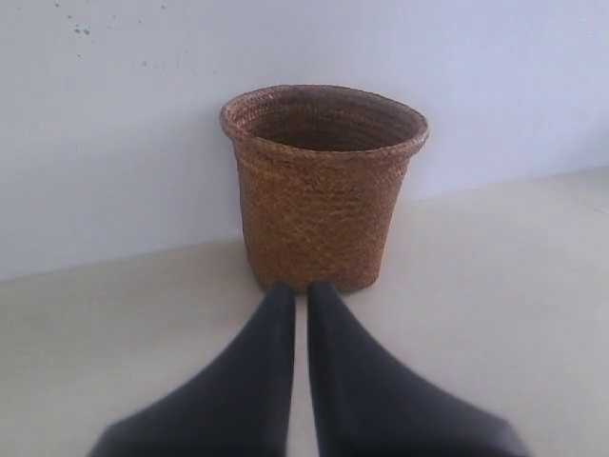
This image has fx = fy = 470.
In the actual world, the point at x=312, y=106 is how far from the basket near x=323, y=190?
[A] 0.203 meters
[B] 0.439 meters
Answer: A
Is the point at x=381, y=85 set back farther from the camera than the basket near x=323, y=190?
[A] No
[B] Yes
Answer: B
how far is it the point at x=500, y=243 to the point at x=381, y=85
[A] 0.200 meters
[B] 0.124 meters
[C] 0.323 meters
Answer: C
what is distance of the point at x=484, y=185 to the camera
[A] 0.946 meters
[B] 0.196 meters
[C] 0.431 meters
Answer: A
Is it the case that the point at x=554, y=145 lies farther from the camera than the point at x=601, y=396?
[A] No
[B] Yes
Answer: B
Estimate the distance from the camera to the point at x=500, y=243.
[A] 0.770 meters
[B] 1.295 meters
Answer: A
